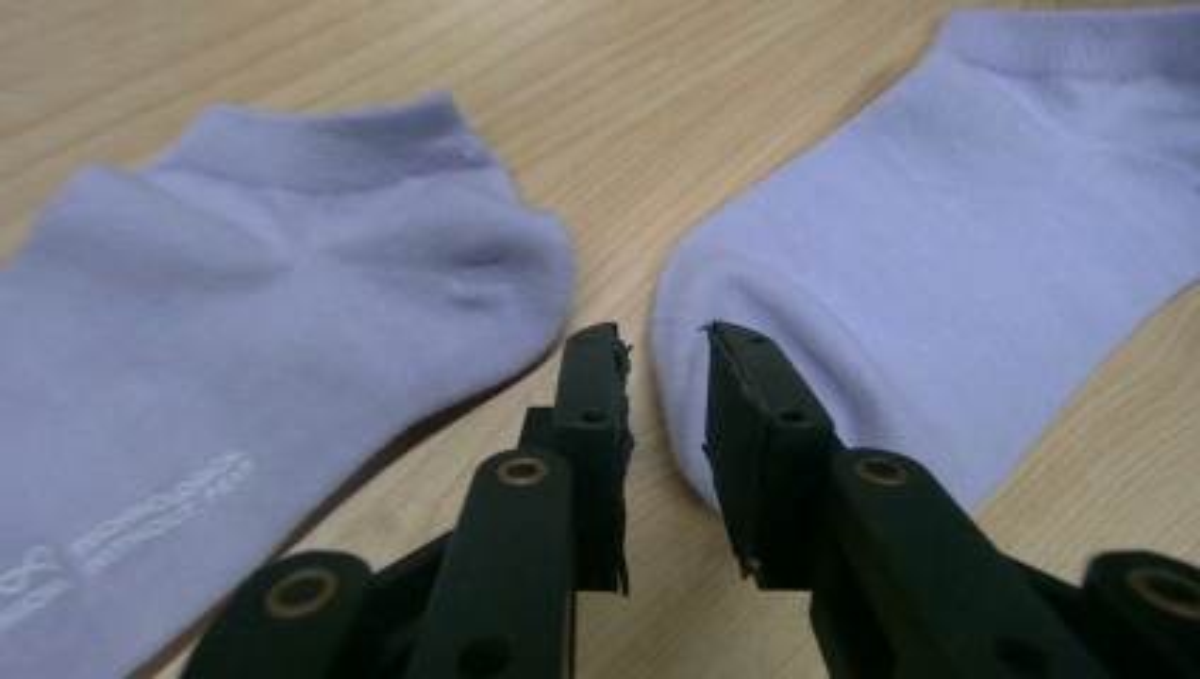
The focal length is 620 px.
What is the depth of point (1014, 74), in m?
0.166
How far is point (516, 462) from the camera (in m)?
0.074
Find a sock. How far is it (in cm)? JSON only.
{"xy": [273, 292], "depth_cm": 12.5}
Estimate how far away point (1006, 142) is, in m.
0.156
